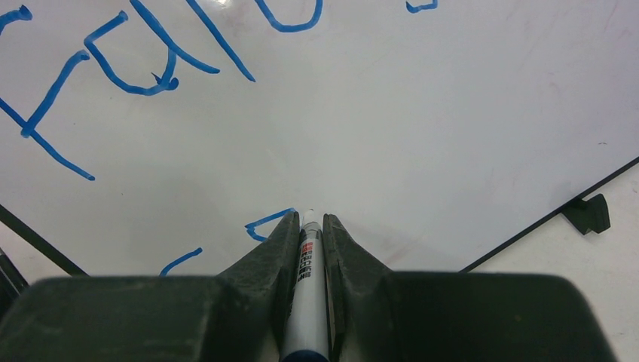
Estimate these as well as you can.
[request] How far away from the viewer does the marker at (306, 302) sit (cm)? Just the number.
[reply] 8.0
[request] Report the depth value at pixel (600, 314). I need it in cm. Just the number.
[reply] 25.8
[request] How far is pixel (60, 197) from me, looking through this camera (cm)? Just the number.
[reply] 15.8
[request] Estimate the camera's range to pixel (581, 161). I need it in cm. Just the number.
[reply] 26.2
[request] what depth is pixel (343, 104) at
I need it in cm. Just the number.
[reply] 18.3
